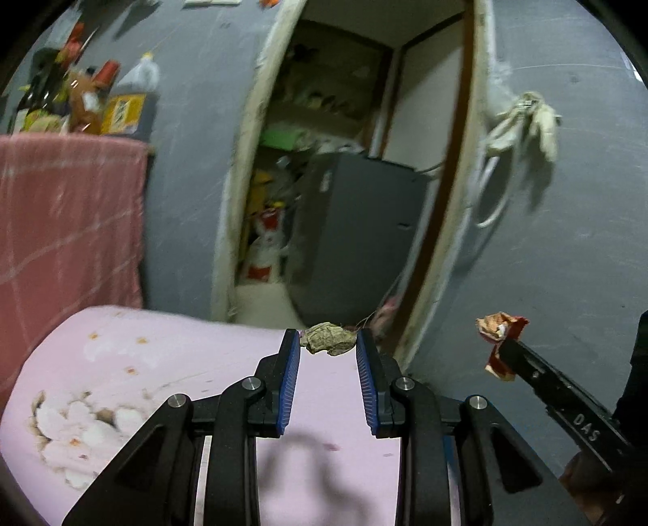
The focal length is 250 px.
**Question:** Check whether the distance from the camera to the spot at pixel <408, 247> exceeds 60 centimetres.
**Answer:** yes

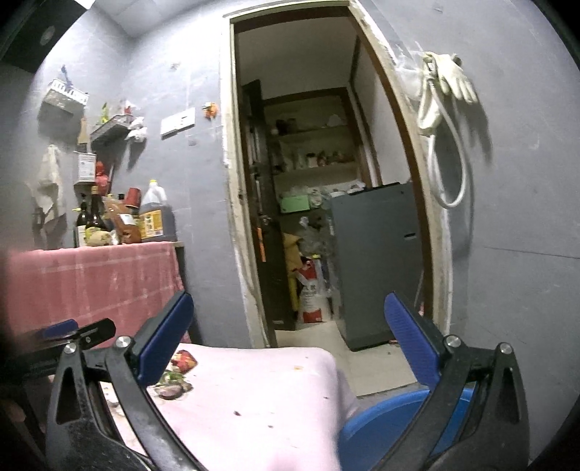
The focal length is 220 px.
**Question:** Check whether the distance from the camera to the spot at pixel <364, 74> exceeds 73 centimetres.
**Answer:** yes

